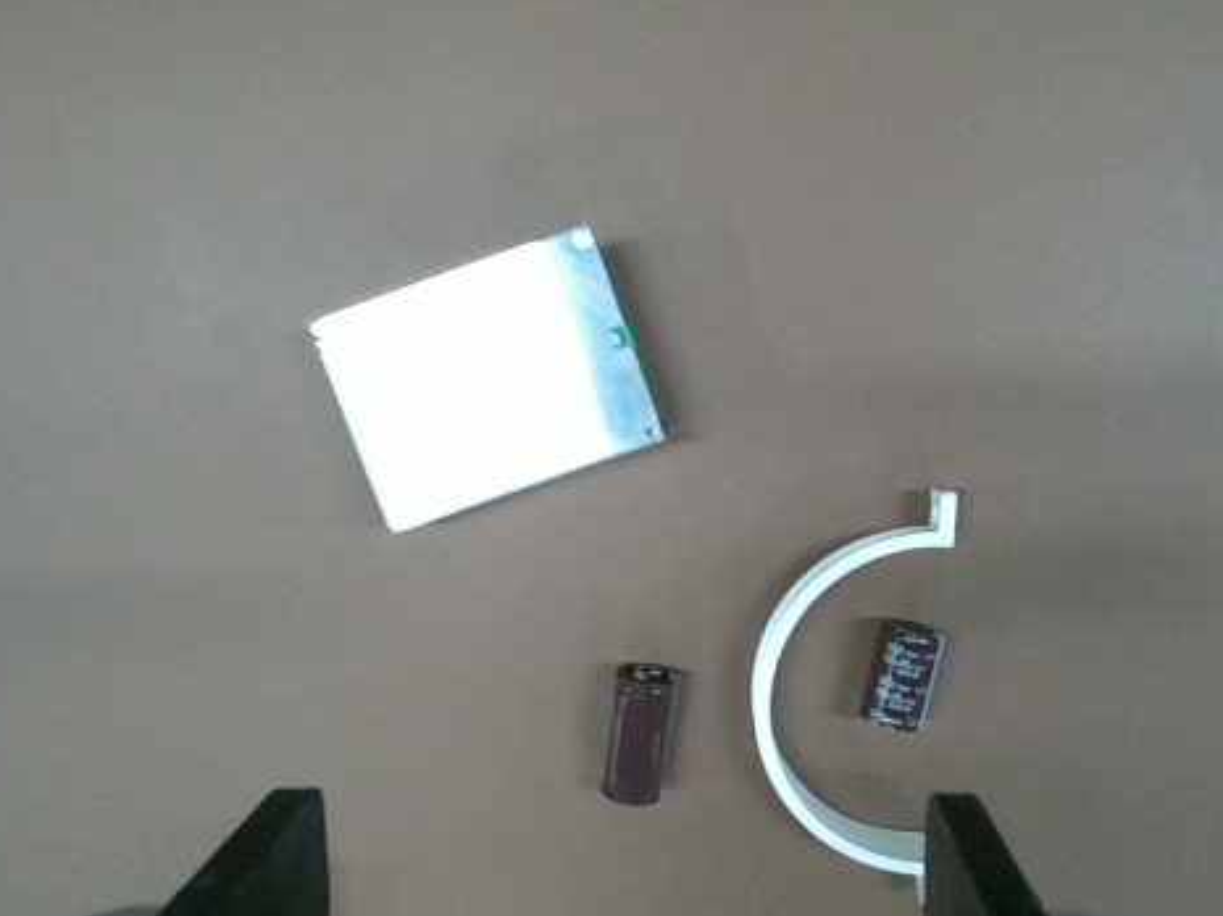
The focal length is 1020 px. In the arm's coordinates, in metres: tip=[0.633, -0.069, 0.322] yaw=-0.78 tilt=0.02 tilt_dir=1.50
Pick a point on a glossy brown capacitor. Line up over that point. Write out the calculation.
Glossy brown capacitor: pixel (643, 709)
Spot straight below the gripper: (678, 543)
Gap right in the picture ≈ -0.017 m
Gap up in the picture ≈ -0.074 m
Picture right, in the arm's axes = (cos(yaw), sin(yaw)) = (cos(-0.78), sin(-0.78)) = (0.711, -0.703)
Picture up, in the arm's axes = (-sin(yaw), cos(yaw)) = (0.703, 0.711)
Move = gap right × picture right + gap up × picture up = -0.017 × (0.711, -0.703) + (-0.074) × (0.703, 0.711) = (-0.064, -0.041) m
Target = tip + move = (0.633, -0.069) + (-0.064, -0.041) = (0.569, -0.110) m
Length of the move = √((-0.064)² + (-0.041)²) = 0.076 m
Already lined up (within 0.02 m)? 0.076 ≥ 0.02, so no
